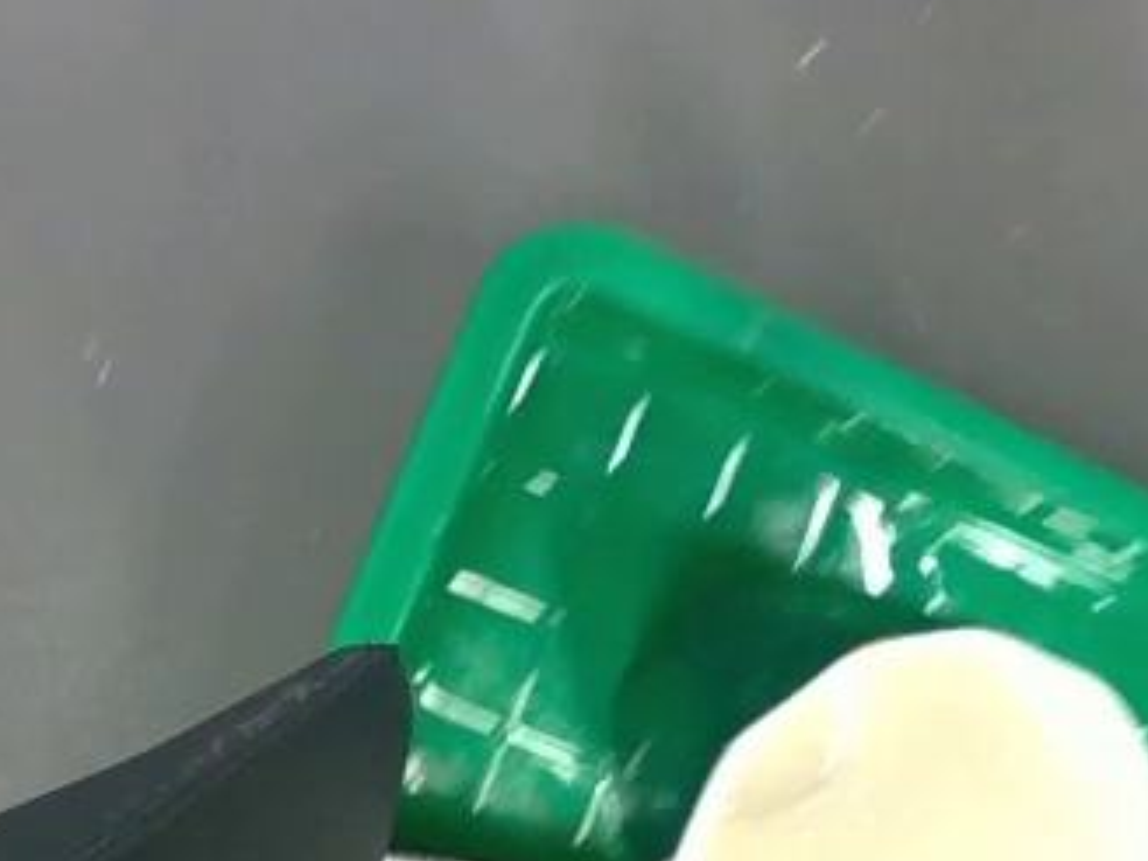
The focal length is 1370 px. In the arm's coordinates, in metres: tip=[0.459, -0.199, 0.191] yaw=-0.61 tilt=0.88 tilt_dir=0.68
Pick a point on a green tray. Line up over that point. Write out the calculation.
Green tray: at (642, 432)
Where the gripper would land: (568, 561)
Gap right in the image ~ 0.017 m
Gap up in the image ~ 0.029 m
Image right, in the arm's axes = (cos(yaw), sin(yaw)) = (cos(-0.61), sin(-0.61)) = (0.820, -0.573)
Image up, in the arm's axes = (-sin(yaw), cos(yaw)) = (0.573, 0.820)
Move = gap right * image right + gap up * image up = 0.017 * (0.820, -0.573) + 0.029 * (0.573, 0.820) = (0.031, 0.014) m
New position = tip + move = (0.459, -0.199) + (0.031, 0.014) = (0.490, -0.185) m
Length of the move = sqrt(0.031**2 + 0.014**2) = 0.034 m
Lined up already (within 0.02 m)? 0.034 >= 0.02, so no
